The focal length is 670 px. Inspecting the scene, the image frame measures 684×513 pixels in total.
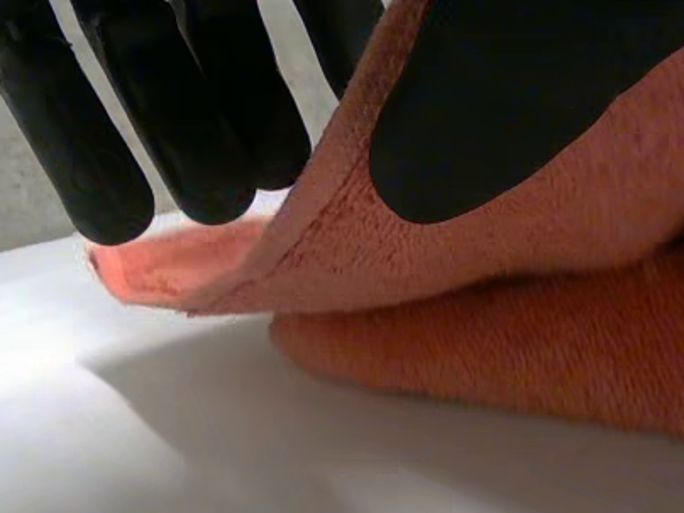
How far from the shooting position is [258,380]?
222 millimetres

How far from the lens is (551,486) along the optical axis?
0.153 metres

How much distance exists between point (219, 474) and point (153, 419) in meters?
0.043

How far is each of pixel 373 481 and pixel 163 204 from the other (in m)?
0.549

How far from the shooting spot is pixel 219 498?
0.518 feet

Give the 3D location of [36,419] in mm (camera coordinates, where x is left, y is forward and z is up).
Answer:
(98, 209, -52)

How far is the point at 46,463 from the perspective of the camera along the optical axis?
0.593ft

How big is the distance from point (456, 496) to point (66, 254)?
1.347ft

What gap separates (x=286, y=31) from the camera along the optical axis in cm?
74.2

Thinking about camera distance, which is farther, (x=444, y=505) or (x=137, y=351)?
(x=137, y=351)

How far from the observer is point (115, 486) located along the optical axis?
167mm

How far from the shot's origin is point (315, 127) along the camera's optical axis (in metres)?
0.785

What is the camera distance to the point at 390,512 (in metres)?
0.148

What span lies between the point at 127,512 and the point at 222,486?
2.3 centimetres

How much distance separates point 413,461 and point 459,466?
0.011 metres

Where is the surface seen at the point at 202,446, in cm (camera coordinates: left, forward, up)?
(3.8, 18.3, -5.2)

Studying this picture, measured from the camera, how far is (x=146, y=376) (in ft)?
0.768

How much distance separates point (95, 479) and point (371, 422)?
0.075m

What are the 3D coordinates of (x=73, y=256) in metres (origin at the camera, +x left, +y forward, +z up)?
(0.196, 0.471, 0.000)
